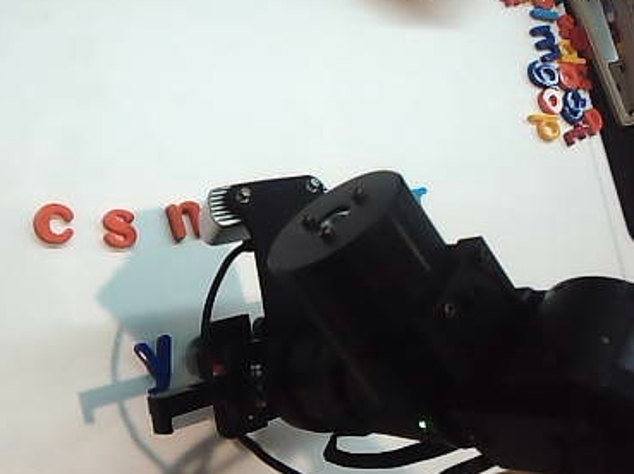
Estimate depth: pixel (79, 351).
43.8 centimetres

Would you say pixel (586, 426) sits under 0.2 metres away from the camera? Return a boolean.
False

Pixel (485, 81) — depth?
68.5 centimetres

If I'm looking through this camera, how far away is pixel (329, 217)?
29.8 centimetres

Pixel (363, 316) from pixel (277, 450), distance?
24.0 centimetres

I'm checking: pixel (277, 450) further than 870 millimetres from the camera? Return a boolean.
False

